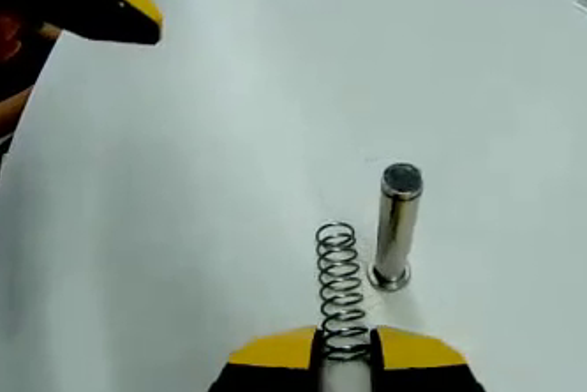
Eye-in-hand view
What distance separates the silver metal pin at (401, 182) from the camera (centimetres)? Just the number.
9.5
